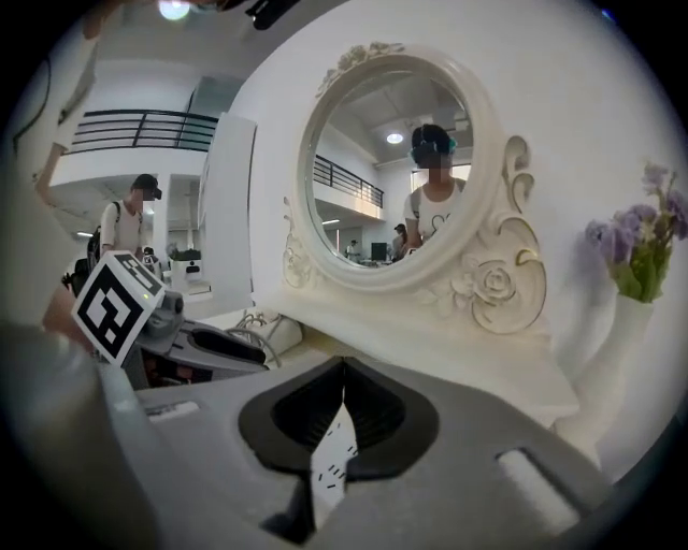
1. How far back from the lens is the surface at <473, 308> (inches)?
8.5 in
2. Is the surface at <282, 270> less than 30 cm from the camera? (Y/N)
N
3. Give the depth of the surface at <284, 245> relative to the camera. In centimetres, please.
56.7 cm
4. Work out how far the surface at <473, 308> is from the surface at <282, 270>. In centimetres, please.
59.7 cm
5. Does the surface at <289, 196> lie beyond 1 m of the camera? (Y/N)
N
